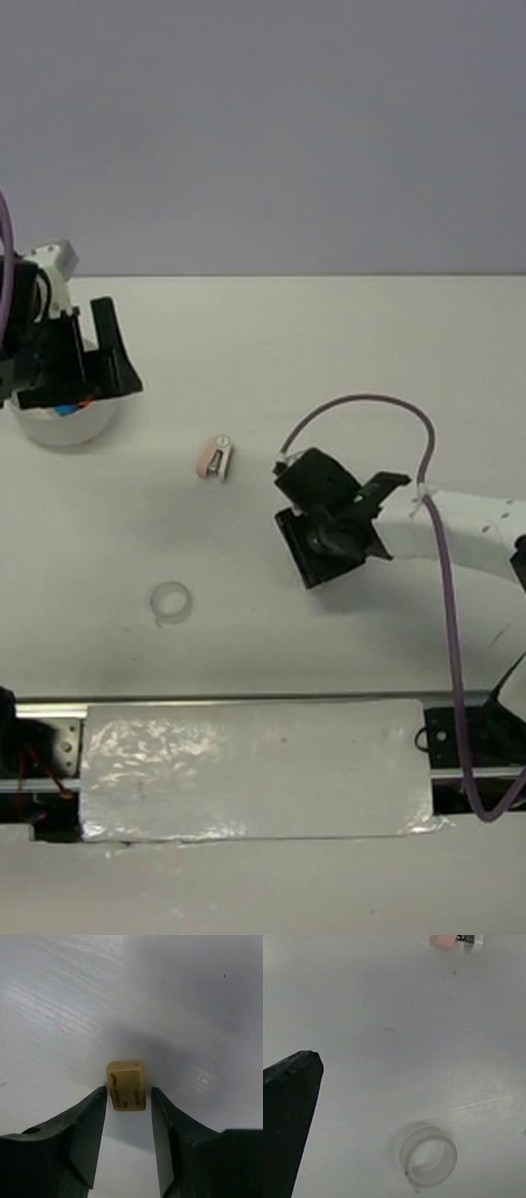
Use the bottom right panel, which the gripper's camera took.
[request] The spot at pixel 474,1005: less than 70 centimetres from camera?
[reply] yes
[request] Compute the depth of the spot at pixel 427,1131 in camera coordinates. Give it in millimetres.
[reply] 433 millimetres
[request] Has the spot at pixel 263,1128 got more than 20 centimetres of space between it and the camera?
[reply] no
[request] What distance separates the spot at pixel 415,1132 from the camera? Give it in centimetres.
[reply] 43.2 centimetres
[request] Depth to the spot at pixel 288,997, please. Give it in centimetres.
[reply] 37.7 centimetres
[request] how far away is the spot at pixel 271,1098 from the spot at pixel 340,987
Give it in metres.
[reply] 0.277 metres
